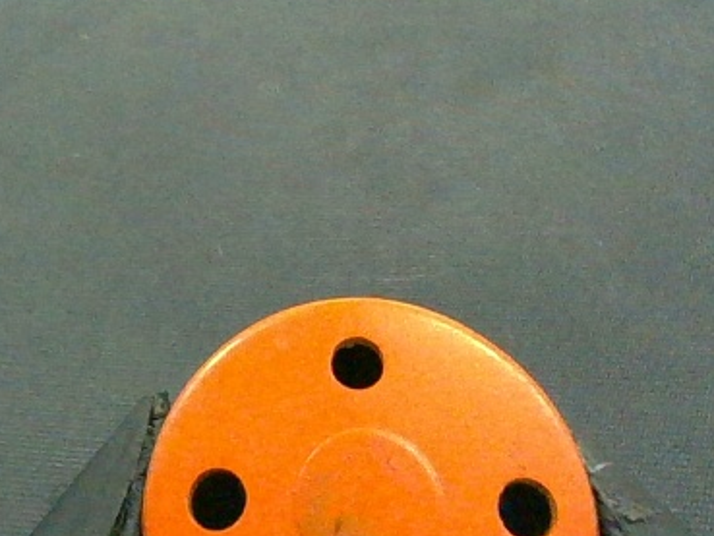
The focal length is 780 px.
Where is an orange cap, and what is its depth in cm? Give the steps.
Location: (366, 486)
Endpoints: (149, 475), (585, 475)
Apparent size = 585 - 149 = 436 px
True size ≈ 4.2 cm
Depth = focal length * true size / apparent size = 780 * 4.2 / 436 = 7.5 cm
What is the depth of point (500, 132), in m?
0.419
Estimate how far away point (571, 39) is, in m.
0.478
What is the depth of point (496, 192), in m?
0.383
